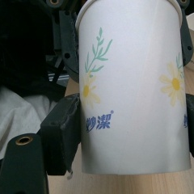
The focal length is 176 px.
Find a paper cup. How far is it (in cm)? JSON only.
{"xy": [133, 90], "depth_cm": 8.8}
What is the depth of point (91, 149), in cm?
8.9
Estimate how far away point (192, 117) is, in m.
0.084
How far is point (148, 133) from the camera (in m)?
0.085
